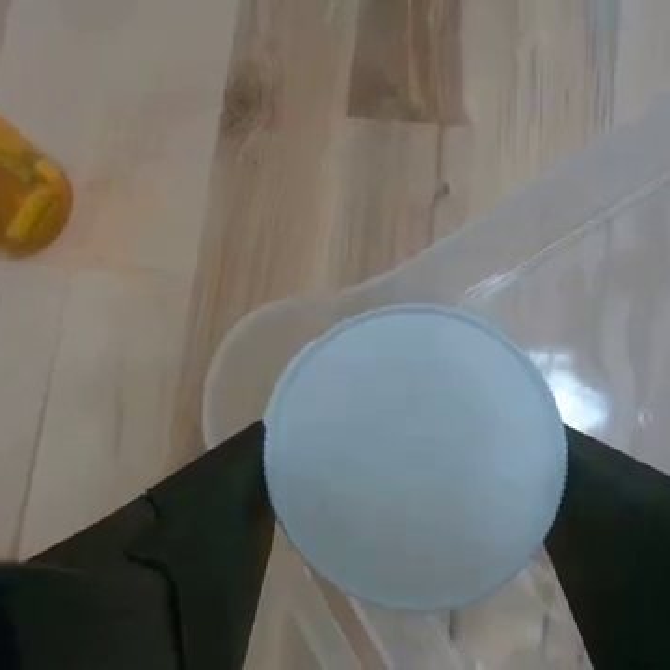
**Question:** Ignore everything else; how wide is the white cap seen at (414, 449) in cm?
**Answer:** Around 4.4 cm.

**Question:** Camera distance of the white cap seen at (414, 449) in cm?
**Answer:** Around 8.8 cm.

